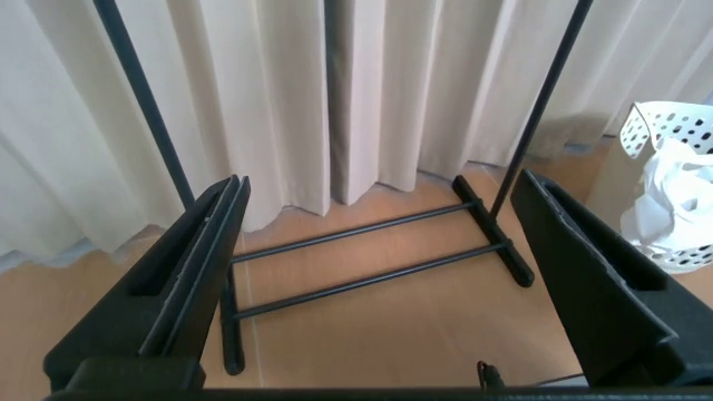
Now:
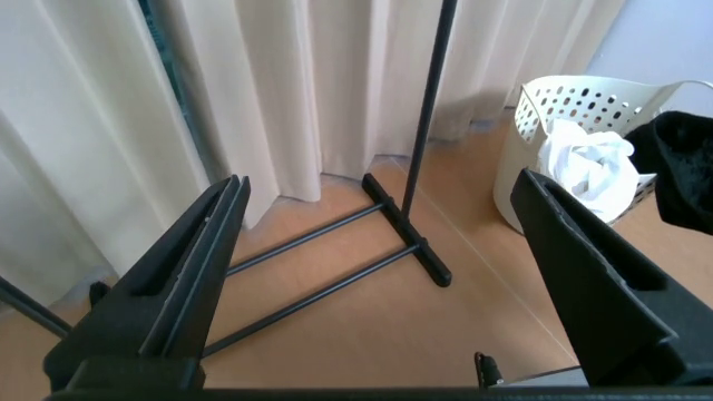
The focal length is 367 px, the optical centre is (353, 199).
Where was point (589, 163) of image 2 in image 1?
[701, 181]
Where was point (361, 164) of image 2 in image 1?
[456, 166]
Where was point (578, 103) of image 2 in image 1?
[691, 132]
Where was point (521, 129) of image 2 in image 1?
[627, 144]
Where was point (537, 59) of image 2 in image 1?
[647, 88]
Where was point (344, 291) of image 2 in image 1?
[428, 273]
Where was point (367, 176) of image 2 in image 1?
[458, 177]
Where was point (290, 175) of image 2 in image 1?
[392, 163]
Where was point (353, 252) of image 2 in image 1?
[439, 242]
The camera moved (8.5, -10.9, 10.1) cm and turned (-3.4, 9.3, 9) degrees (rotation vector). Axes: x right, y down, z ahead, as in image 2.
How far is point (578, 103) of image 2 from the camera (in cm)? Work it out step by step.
Same point in image 1: (691, 132)
Lens distortion: small
Without the rotation = (691, 132) rotated by (3.4, -9.3, -9) degrees = (585, 76)
Disparity in y = 76 - 103 = -27 px
Pixels from centre = 76 - 199 = -123 px
Depth = (focal length × move down - pixels from centre × move ahead) / disparity = (367 × (-10.9) - (-123) × 10.1) / (-27) = (-4000.3 - (-1242.3)) / (-27) = -2758 / (-27) = 102.1 cm
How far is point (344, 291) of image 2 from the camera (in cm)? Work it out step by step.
Same point in image 1: (428, 273)
Lens distortion: small
Without the rotation = (428, 273) rotated by (3.4, -9.3, -9) degrees = (376, 242)
Disparity in y = 242 - 291 = -49 px
Pixels from centre = 242 - 199 = 43 px
Depth = (focal length × move down - pixels from centre × move ahead) / disparity = (367 × (-10.9) - 43 × 10.1) / (-49) = (-4000.3 - 434.3) / (-49) = -4434.6 / (-49) = 90.5 cm
